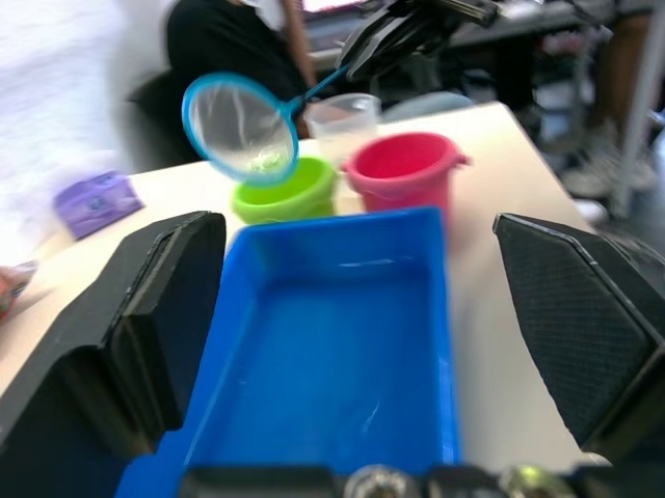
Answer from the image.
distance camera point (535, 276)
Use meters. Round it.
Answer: 0.08 m
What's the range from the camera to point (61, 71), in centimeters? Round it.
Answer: 79 cm
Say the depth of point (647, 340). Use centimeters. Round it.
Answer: 6 cm
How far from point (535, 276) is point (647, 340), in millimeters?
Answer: 28 mm
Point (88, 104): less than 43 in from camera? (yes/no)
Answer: yes
